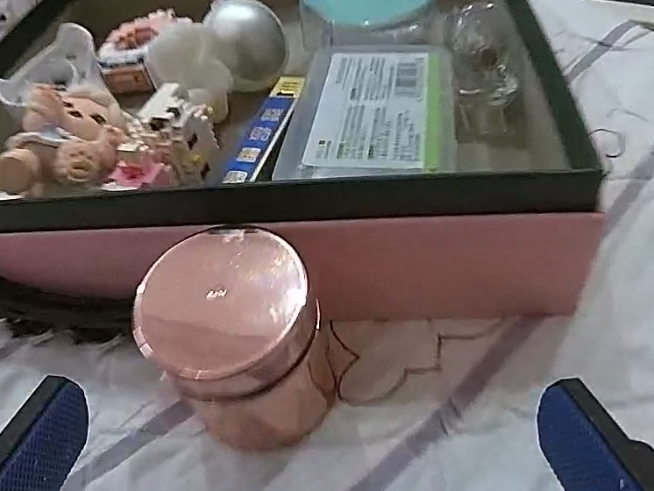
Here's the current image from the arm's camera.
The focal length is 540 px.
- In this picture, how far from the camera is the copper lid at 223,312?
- Approximately 125 millimetres.
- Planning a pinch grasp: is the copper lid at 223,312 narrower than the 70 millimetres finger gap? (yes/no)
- Yes.
